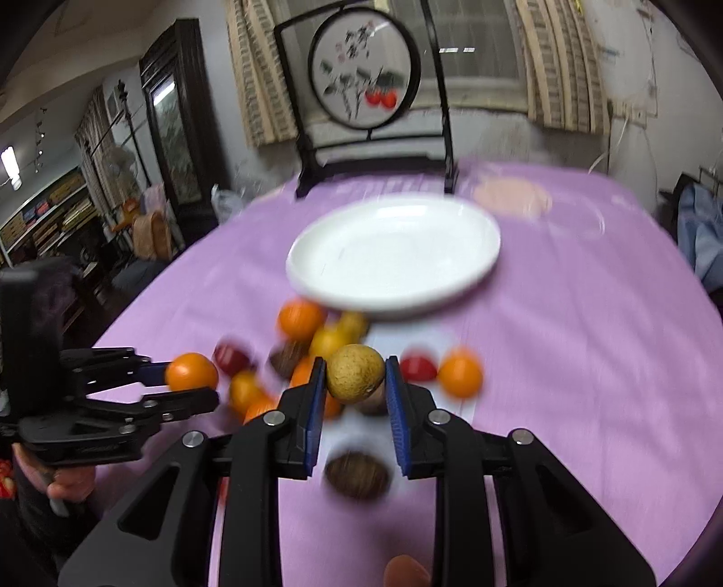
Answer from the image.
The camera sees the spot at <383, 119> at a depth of 0.481 m.
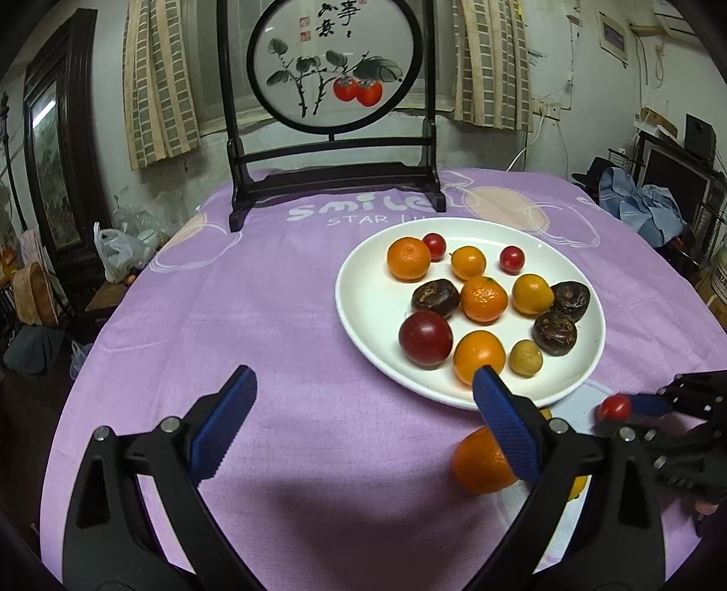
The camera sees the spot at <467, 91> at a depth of 0.741 m.
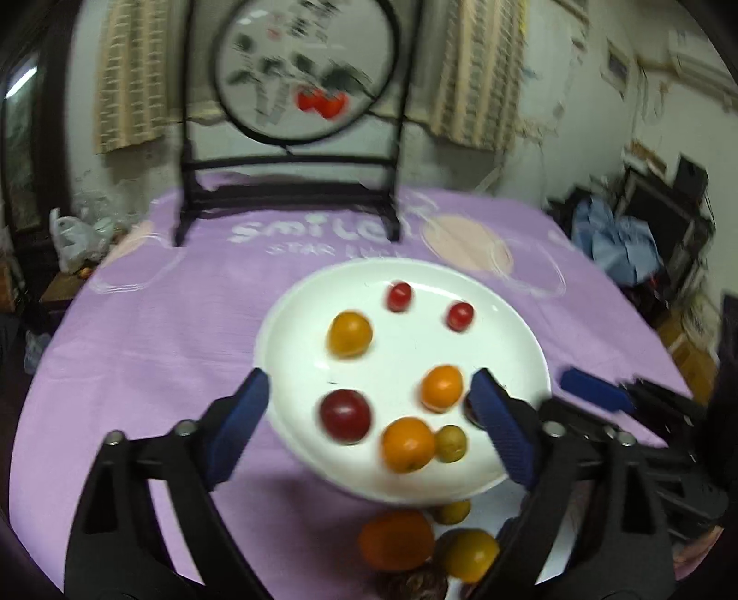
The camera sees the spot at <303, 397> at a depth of 0.210 m.
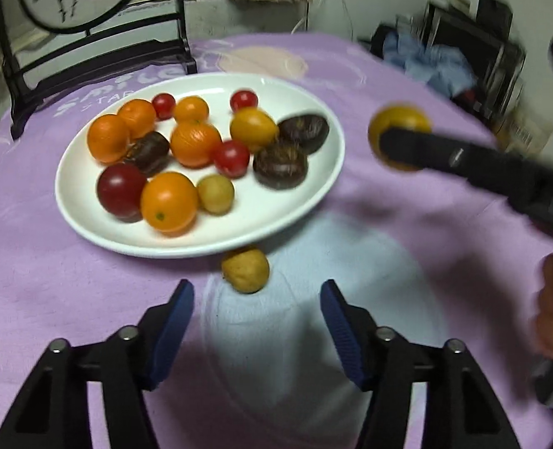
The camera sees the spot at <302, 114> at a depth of 0.214 m.
